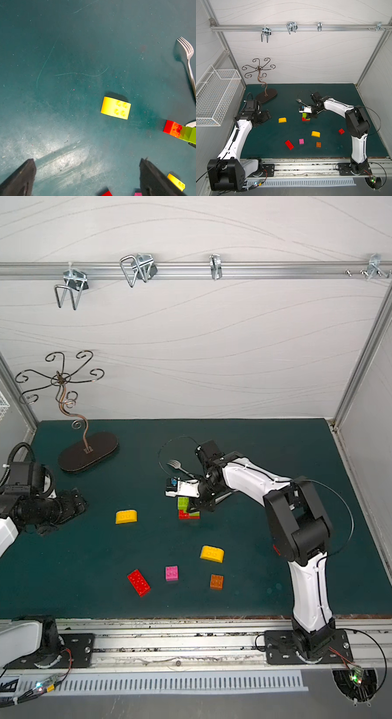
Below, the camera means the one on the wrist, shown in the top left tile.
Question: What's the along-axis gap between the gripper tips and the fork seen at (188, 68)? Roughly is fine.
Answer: approximately 27 cm

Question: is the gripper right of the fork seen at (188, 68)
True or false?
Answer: false

